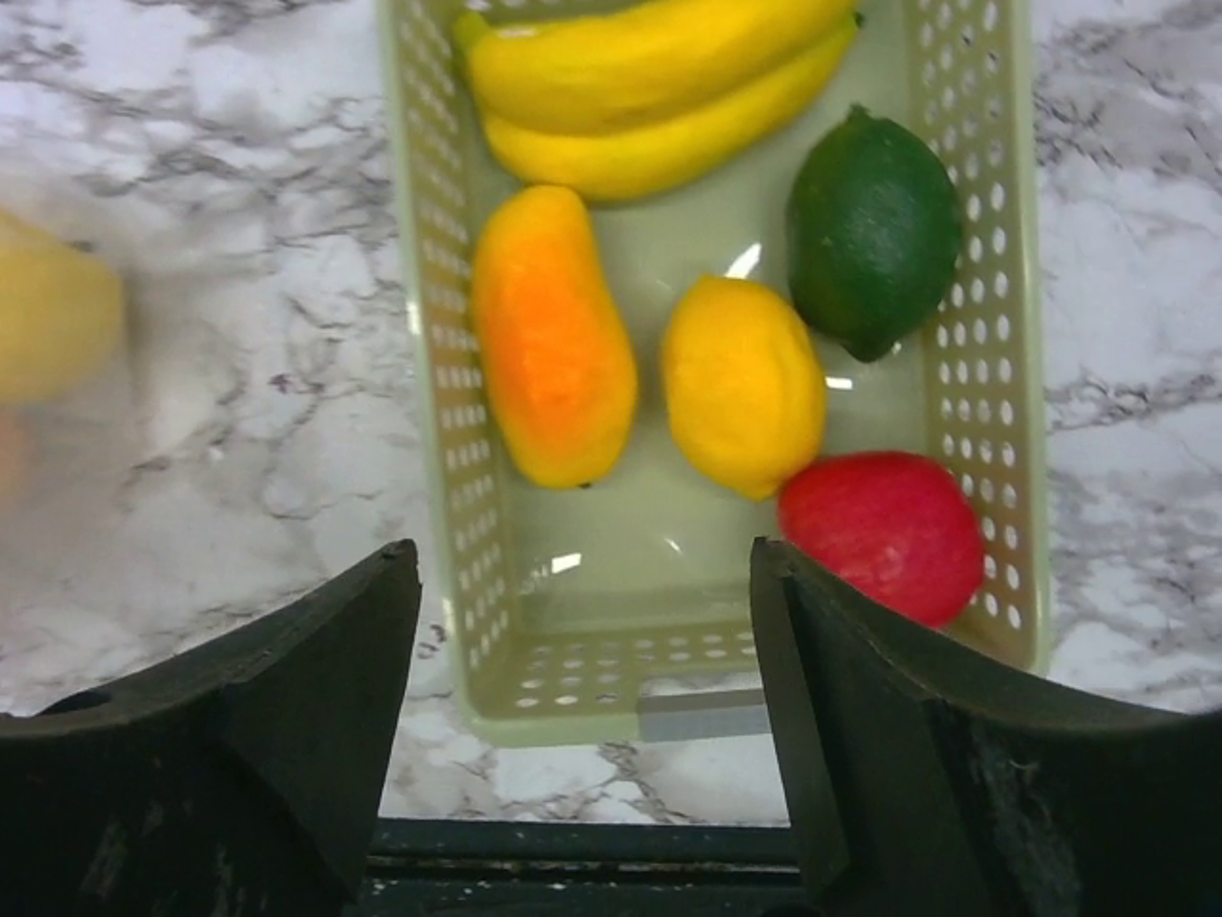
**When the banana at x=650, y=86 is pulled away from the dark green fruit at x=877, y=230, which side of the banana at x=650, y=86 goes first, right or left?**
Left

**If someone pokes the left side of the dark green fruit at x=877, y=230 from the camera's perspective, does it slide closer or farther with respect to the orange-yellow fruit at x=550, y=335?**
Farther

